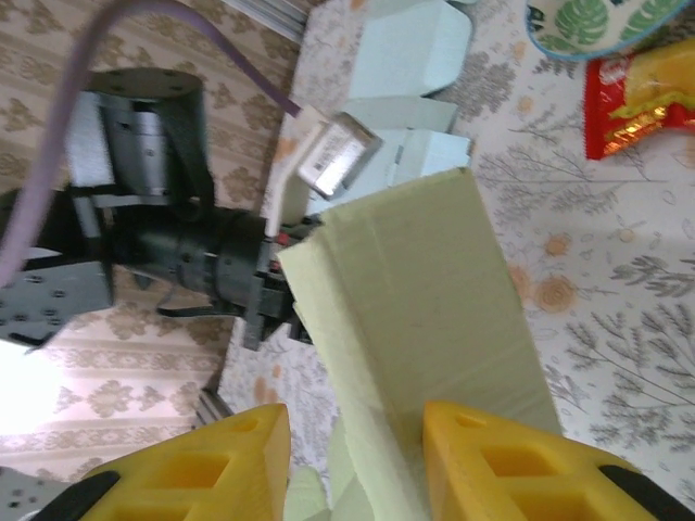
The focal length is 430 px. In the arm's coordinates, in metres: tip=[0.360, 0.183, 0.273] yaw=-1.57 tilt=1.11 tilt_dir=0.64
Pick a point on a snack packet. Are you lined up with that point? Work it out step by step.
Snack packet: at (637, 94)
Where the gripper would land if lowered straight down: (370, 421)
Offset right in the picture ~ 0.028 m
Offset up in the picture ~ 0.203 m
Picture right, in the arm's axes = (cos(yaw), sin(yaw)) = (cos(-1.57), sin(-1.57)) = (0.001, -1.000)
Picture up, in the arm's axes = (-sin(yaw), cos(yaw)) = (1.000, 0.001)
Move = offset right * picture right + offset up * picture up = 0.028 * (0.001, -1.000) + 0.203 * (1.000, 0.001) = (0.203, -0.028) m
Goal = tip + move = (0.360, 0.183) + (0.203, -0.028) = (0.563, 0.155) m
Distance to move = sqrt(0.203**2 + (-0.028)**2) = 0.205 m
Lined up (within 0.02 m)? 0.205 >= 0.02, so no
